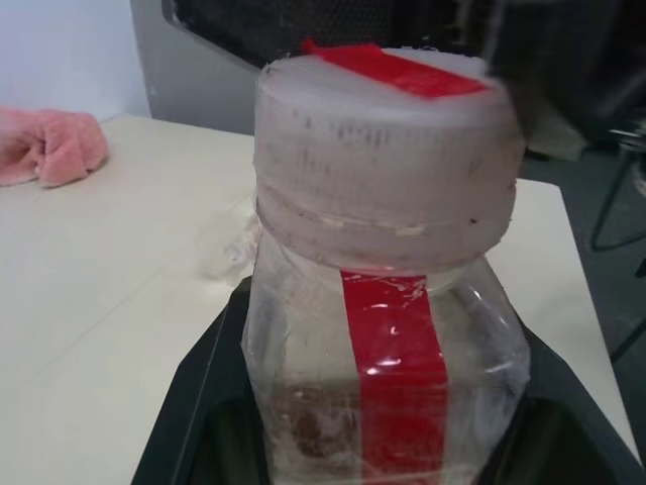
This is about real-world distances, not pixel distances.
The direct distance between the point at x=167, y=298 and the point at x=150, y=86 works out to 0.646 metres.
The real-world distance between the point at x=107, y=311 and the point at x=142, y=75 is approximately 0.656 metres.
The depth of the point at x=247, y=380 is 0.061 metres.
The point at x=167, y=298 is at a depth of 0.355 metres.
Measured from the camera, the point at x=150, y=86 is 0.829 metres away.
